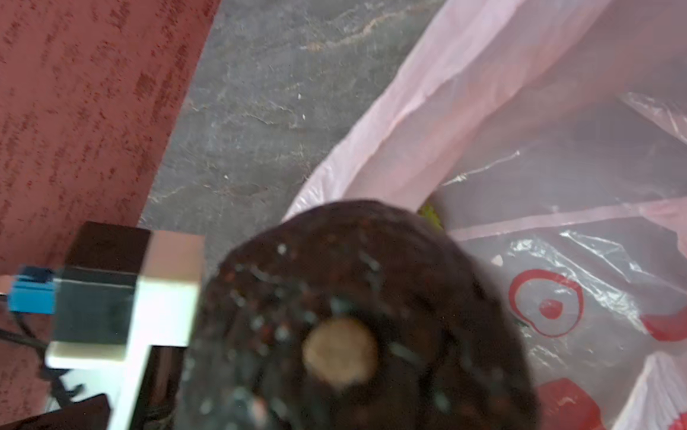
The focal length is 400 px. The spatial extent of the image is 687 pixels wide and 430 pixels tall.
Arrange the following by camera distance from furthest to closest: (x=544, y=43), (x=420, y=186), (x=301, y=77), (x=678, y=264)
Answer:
(x=301, y=77), (x=678, y=264), (x=420, y=186), (x=544, y=43)

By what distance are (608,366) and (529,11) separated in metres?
0.250

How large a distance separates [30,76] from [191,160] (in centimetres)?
23.1

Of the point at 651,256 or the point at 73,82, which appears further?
the point at 73,82

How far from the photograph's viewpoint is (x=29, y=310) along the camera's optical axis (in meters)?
0.139

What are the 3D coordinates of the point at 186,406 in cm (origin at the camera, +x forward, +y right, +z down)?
(6.0, -2.3, 2.5)

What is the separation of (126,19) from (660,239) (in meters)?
0.685

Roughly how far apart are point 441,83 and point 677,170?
23.7 cm

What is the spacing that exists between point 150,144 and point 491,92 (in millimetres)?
629

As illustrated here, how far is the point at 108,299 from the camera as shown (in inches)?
5.31

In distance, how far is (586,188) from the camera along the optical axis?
0.320 m

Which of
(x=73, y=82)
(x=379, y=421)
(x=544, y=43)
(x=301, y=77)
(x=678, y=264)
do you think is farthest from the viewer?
(x=73, y=82)

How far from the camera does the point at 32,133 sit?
0.520m

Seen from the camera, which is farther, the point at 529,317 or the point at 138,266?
the point at 529,317

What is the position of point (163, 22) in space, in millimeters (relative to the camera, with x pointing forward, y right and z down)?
(613, -298, -298)

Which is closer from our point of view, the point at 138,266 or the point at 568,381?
the point at 138,266

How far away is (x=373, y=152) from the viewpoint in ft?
0.553

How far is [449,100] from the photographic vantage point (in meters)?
0.173

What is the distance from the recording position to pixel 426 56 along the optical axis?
16.1cm

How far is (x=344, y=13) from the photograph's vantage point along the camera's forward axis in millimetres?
474

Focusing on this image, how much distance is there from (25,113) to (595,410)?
684 millimetres

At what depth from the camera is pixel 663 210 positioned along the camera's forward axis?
0.295 meters

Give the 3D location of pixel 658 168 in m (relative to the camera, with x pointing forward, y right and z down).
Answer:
(0.299, 0.228, -0.034)
